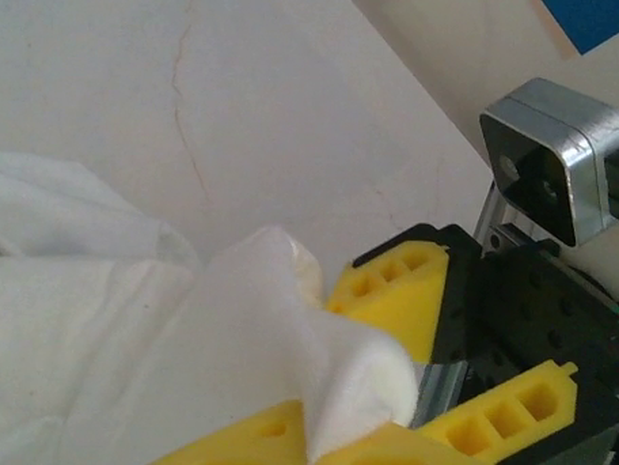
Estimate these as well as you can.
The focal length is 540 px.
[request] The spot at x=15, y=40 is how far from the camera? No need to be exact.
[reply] The spot at x=15, y=40 sits about 31 cm away.
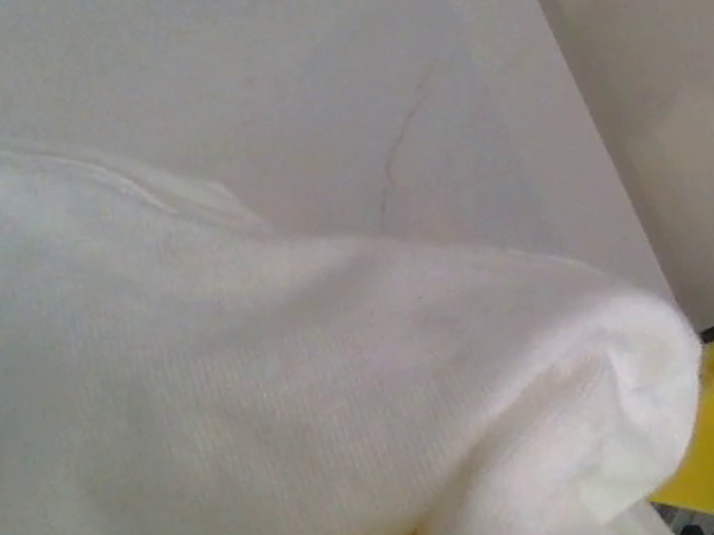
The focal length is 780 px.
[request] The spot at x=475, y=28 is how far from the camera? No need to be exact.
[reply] The spot at x=475, y=28 sits about 55 cm away.
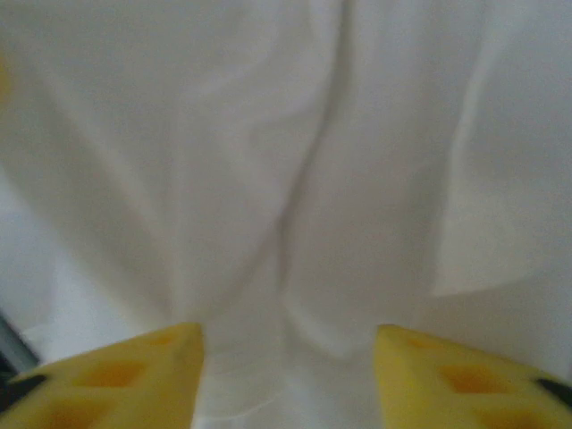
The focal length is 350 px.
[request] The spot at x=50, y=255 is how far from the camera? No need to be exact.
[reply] The spot at x=50, y=255 sits about 24 cm away.
